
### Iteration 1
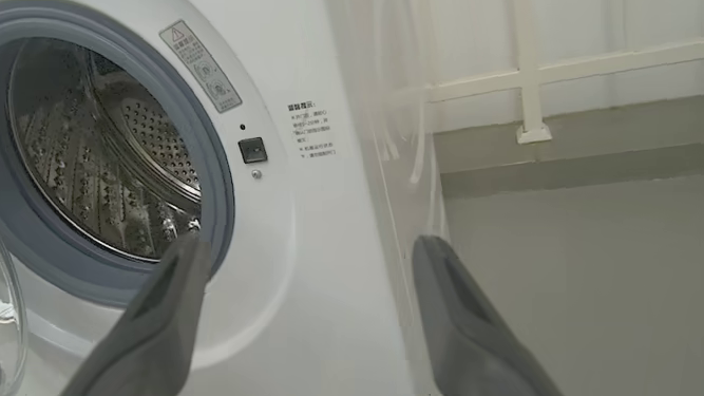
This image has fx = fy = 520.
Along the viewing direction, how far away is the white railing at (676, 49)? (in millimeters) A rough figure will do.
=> 1057
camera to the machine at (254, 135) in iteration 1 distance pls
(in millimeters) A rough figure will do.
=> 417
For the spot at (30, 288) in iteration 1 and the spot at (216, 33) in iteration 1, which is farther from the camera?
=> spot at (30, 288) in iteration 1

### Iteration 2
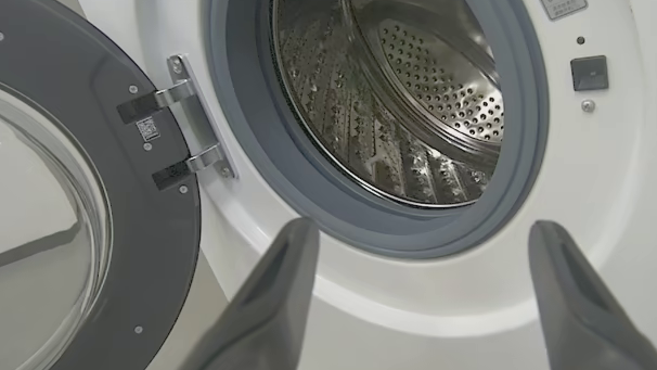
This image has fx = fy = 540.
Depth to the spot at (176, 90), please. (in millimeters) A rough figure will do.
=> 536
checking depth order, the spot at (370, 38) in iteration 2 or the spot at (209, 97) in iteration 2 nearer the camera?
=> spot at (209, 97) in iteration 2
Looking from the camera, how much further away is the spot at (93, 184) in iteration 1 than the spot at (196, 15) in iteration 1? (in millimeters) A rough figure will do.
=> 356

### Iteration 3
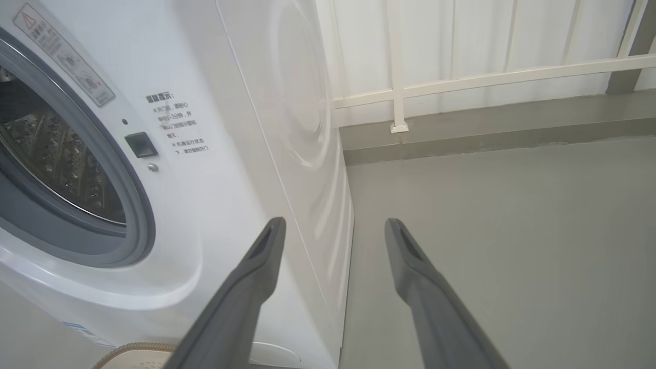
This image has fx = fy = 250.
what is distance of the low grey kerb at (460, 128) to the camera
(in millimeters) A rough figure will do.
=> 920
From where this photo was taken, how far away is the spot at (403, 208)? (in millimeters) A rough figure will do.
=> 743
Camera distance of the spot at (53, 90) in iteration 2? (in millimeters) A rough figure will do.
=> 473
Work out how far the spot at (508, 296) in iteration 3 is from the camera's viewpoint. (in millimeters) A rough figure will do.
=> 475
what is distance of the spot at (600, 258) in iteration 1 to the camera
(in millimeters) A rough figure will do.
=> 930
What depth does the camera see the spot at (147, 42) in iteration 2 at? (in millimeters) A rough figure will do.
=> 538
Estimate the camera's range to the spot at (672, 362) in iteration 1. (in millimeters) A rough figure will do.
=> 717
